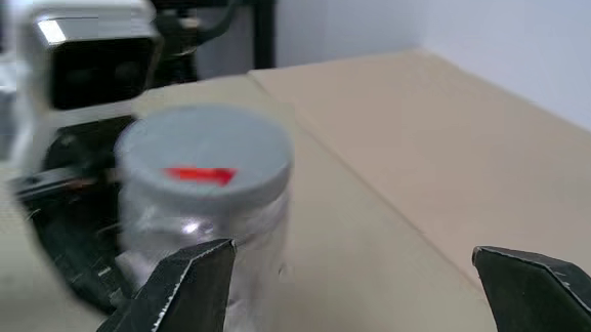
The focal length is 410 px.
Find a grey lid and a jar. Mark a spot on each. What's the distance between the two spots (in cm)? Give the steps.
Grey lid: pixel (206, 135), depth ≈ 12.7 cm
Jar: pixel (206, 170), depth ≈ 11.2 cm
Gap in the image plane ≈ 1.3 cm
Depth gap = 12.7 - 11.2 = 1.5 cm
Total distance = sqrt(gap in the image plane^2 + depth gap^2) = sqrt(1.3^2 + 1.5^2) = 2.0 cm
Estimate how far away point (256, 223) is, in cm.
12.0
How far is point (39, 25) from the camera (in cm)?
12.9
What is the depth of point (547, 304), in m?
0.073
